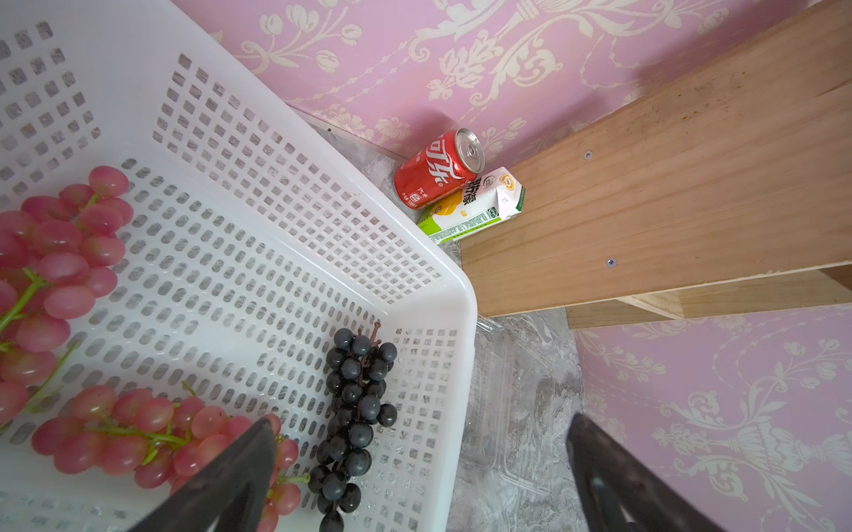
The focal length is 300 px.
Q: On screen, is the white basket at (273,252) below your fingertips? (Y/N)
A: N
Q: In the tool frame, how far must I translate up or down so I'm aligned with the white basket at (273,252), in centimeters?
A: 3.2 centimeters down
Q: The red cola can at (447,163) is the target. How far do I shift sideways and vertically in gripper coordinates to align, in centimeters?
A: 3.0 centimeters to the right and 2.6 centimeters up
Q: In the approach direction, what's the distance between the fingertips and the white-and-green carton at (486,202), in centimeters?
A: Approx. 28.7 centimeters
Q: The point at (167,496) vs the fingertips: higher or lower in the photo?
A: Lower
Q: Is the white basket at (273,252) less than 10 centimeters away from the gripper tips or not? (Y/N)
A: N
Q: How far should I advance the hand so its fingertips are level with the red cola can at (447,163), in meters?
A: Approx. 0.297 meters
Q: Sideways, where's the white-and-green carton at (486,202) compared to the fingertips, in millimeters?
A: 77 millimeters to the right
